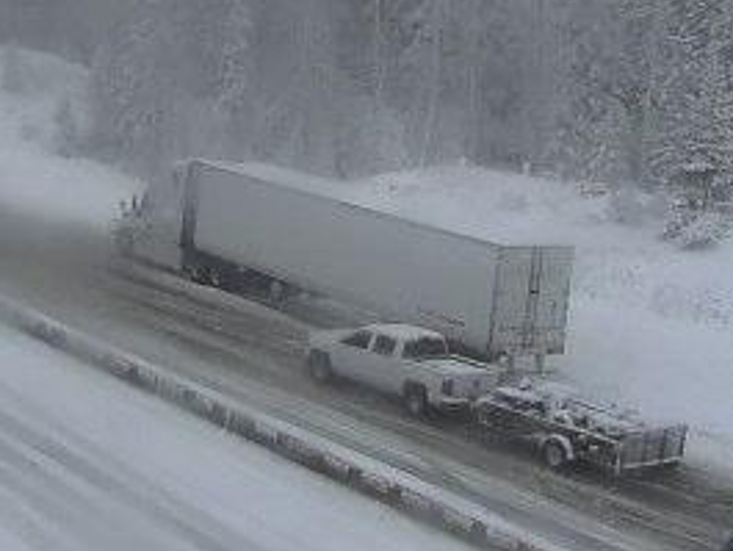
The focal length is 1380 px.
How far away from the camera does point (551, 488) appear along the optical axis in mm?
22334

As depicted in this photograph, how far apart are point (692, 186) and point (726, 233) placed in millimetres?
5239

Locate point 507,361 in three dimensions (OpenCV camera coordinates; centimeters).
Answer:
(283, 172, 2927)

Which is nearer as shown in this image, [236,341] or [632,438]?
[632,438]

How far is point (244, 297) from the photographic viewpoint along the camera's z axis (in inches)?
1428

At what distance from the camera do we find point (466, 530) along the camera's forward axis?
1915cm

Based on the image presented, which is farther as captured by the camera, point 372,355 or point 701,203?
point 701,203

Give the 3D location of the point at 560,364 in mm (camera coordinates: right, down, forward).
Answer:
(4215, 1911, 31860)

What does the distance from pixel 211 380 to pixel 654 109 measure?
36.3 m

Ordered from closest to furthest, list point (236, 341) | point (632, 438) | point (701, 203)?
1. point (632, 438)
2. point (236, 341)
3. point (701, 203)

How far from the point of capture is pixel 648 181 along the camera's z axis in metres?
50.7

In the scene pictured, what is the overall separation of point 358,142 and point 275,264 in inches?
1554

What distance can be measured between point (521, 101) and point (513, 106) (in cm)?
94

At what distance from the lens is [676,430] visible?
24.2 metres

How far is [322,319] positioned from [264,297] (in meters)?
2.65

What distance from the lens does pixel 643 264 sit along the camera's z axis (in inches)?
1492

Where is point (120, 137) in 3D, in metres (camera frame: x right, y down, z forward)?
(-13.64, -7.62, 75.53)

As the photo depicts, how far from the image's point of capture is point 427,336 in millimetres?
26959

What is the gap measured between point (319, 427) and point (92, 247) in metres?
18.9

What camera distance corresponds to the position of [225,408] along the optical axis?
2308 centimetres

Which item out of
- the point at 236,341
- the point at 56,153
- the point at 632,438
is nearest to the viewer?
the point at 632,438

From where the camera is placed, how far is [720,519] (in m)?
22.1

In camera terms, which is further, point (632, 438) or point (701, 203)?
point (701, 203)
